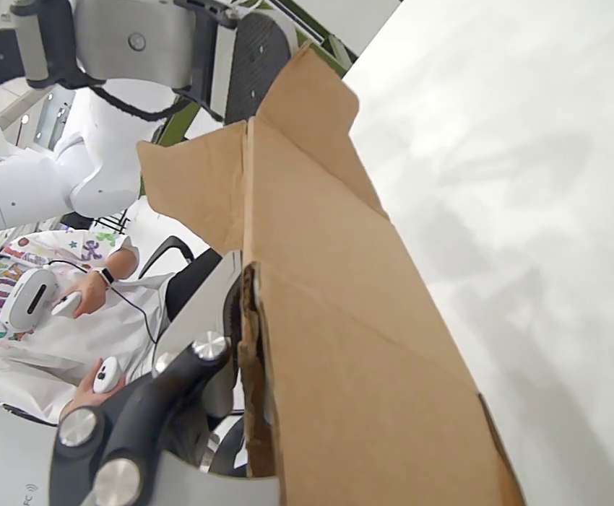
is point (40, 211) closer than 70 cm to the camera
yes

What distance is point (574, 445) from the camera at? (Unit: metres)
0.181 m

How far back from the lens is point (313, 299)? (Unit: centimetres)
7.8 cm

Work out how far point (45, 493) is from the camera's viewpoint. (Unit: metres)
0.328 m

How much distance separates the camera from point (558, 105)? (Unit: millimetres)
253 mm

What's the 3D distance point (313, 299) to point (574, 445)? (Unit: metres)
0.189 m

